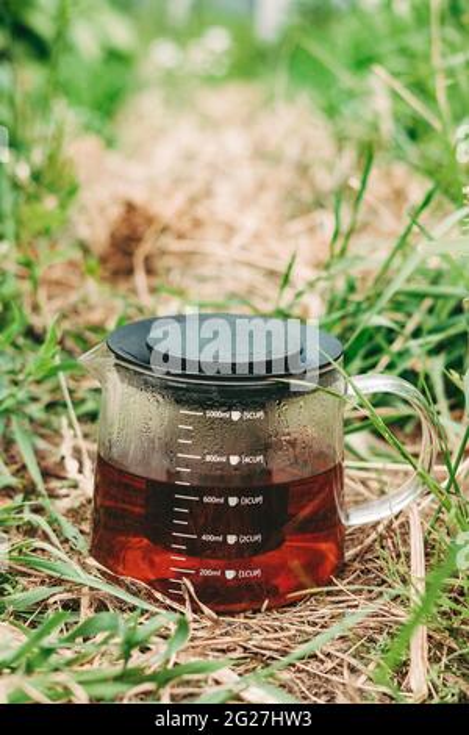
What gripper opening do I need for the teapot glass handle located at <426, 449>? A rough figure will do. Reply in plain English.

Side to side, the width of the teapot glass handle located at <426, 449> is about 5 cm.

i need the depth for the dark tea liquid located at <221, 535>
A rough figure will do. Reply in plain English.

The dark tea liquid located at <221, 535> is at a depth of 72 cm.

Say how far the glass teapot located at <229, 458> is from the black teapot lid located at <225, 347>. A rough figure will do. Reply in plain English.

Going straight from the glass teapot located at <229, 458> to the black teapot lid located at <225, 347> covers 5 cm.

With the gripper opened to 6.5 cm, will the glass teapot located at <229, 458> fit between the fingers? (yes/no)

no

